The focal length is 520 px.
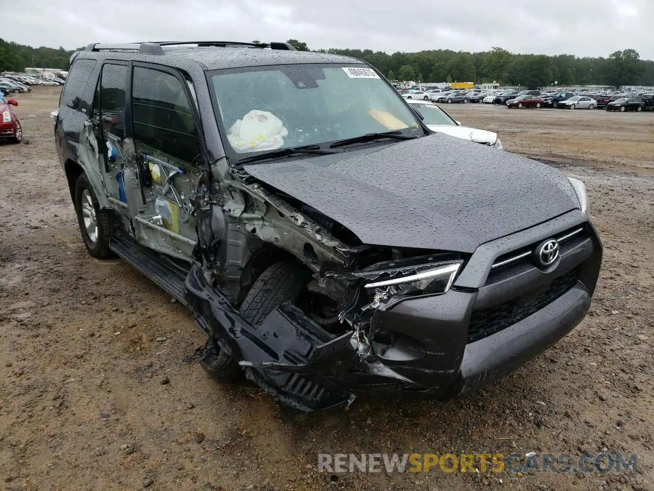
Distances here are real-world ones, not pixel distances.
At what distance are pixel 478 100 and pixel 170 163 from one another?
54.2m

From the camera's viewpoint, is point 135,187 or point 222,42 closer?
point 135,187

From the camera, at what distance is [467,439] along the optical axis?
287cm

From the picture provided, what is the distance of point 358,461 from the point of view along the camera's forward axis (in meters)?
2.72

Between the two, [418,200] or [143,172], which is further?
[143,172]

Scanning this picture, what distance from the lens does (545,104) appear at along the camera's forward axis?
43.3 meters

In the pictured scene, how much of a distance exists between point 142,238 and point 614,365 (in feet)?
12.0

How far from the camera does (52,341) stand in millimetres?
3938

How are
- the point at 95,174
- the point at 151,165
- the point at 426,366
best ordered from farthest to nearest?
the point at 95,174, the point at 151,165, the point at 426,366

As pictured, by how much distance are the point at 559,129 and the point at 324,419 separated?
2160 cm

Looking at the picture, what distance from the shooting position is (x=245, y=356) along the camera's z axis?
2689 mm

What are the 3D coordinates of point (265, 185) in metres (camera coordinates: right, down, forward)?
(-0.34, -0.33, 2.84)

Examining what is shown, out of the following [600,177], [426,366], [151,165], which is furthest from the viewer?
[600,177]

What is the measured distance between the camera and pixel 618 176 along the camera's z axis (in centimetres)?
1032

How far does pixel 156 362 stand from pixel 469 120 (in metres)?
25.6

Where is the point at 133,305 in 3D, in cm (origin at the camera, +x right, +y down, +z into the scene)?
(-169, 52, 456)

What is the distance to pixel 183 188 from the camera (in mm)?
3584

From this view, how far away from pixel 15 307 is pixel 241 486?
10.0 ft

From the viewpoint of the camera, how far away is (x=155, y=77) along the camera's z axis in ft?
12.3

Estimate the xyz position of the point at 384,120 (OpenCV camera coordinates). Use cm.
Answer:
(43, -93, 391)

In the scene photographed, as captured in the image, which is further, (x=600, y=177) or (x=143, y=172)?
(x=600, y=177)

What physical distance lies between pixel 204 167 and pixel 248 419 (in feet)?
4.98

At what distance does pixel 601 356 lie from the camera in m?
3.64
